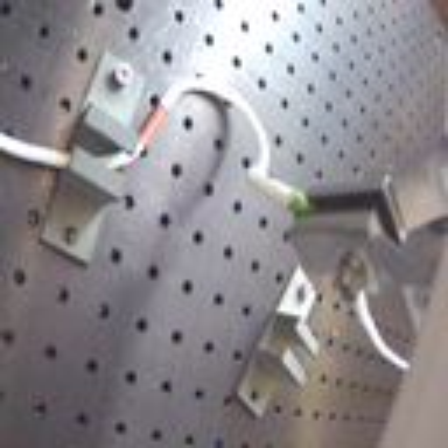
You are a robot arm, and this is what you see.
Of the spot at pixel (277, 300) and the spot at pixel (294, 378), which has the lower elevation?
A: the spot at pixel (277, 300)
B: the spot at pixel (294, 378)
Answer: A: the spot at pixel (277, 300)
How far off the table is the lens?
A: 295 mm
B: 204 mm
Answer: B: 204 mm
